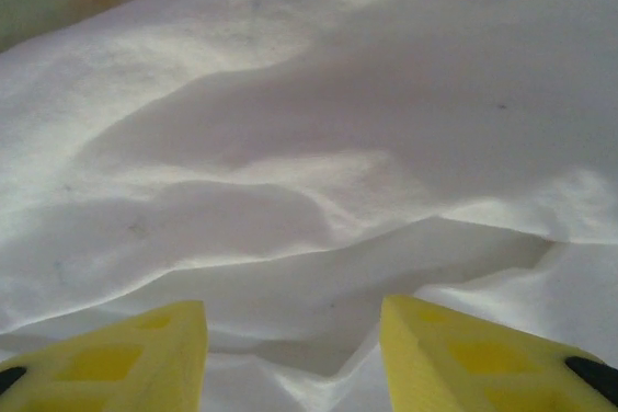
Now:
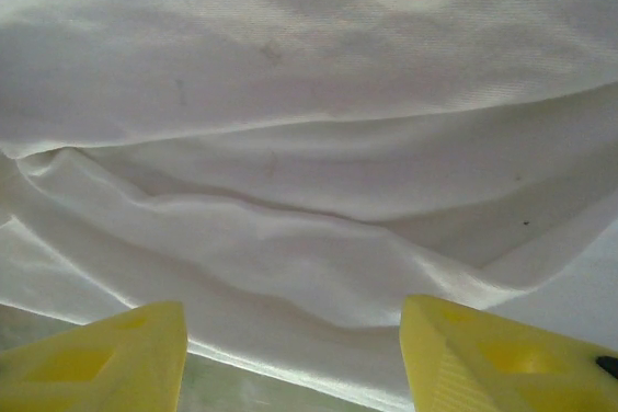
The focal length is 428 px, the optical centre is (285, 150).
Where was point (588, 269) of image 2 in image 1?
[365, 372]
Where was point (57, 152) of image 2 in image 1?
out of view
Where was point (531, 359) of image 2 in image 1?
on the gripper
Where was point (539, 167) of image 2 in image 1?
[324, 297]
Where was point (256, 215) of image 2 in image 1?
hidden
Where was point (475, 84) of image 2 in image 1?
[277, 239]
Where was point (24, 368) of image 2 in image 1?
on the gripper
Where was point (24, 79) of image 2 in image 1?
out of view
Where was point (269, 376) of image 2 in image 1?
out of view
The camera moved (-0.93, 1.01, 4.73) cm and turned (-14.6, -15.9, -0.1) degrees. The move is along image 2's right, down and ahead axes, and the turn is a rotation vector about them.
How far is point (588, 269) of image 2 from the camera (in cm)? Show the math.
Match in image 1: (365, 372)
Lens distortion: small
With the camera's turn undone = (365, 372) rotated by (14.6, 15.9, 0.1) degrees = (484, 260)
Disparity in x = 484 − 588 = -104 px
Pixels from centre = 484 − 285 = 199 px
Depth = (focal length × move right − pixels from centre × move ahead) / disparity = (428 × (-0.93) − 199 × 4.73) / (-104) = (-398.04 − 941.27) / (-104) = -1339.31 / (-104) = 12.9 cm
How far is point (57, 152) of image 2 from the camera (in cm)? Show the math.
Match in image 1: out of view, so can't triangulate
Depth ≈ 19.9 cm
